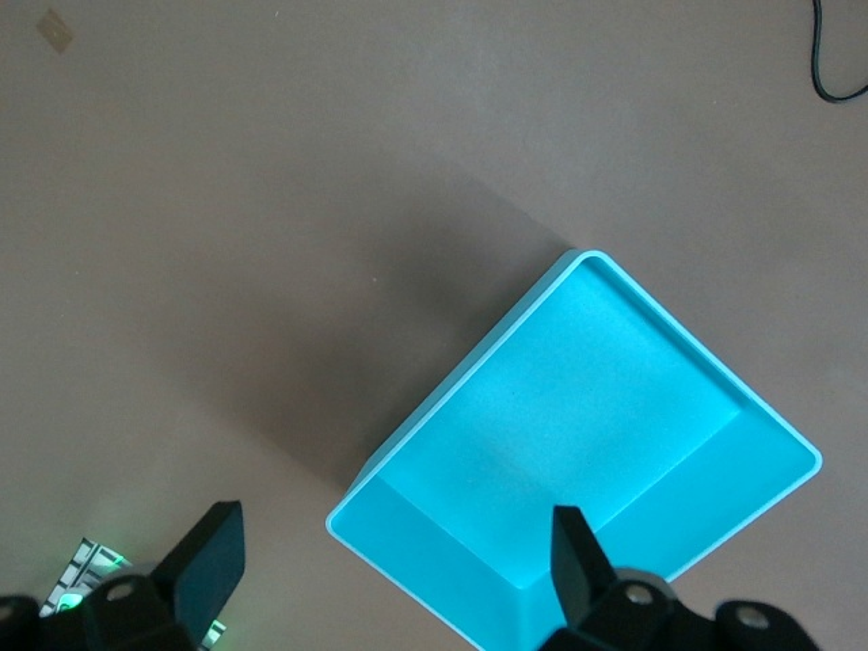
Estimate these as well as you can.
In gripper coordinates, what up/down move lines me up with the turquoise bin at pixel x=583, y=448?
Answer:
9.5 cm down
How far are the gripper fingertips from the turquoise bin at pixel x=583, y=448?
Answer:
about 37.6 cm
